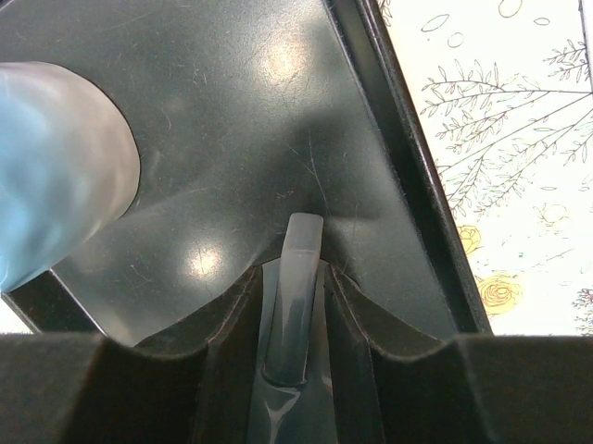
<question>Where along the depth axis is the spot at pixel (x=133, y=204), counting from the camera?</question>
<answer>approximately 199 millimeters</answer>
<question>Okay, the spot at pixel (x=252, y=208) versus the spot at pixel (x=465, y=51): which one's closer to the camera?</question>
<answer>the spot at pixel (x=465, y=51)</answer>
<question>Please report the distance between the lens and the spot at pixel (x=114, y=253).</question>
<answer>approximately 213 millimeters</answer>
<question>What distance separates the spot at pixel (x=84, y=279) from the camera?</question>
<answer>approximately 223 millimeters</answer>
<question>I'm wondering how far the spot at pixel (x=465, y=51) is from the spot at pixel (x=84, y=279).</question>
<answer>approximately 239 millimeters</answer>
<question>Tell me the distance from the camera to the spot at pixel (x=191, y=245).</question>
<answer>approximately 205 millimeters</answer>
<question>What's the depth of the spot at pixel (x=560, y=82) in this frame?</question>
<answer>approximately 152 millimeters</answer>
